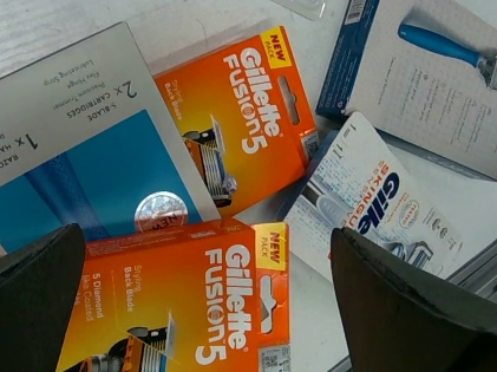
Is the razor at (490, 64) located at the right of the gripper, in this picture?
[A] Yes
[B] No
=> [A] Yes
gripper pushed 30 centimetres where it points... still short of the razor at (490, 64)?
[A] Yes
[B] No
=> [B] No
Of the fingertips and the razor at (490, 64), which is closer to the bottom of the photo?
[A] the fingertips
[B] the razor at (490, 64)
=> [A] the fingertips
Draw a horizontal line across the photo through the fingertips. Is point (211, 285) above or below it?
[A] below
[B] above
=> [A] below
